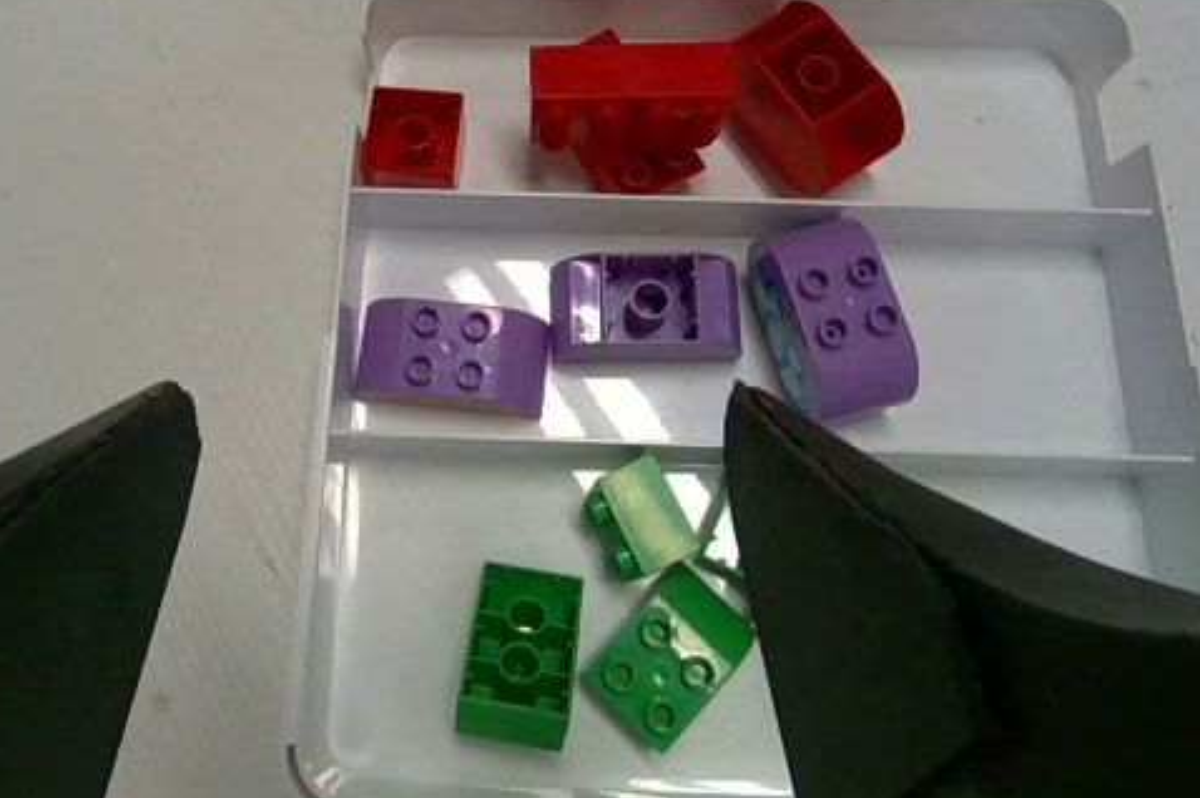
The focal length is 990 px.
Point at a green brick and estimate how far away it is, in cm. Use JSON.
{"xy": [631, 505], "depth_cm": 29.0}
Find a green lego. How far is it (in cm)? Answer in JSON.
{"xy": [525, 623], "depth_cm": 30.5}
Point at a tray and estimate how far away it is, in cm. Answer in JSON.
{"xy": [1028, 242], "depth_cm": 34.1}
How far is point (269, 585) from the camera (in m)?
0.319
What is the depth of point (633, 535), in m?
0.288
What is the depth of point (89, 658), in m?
0.111
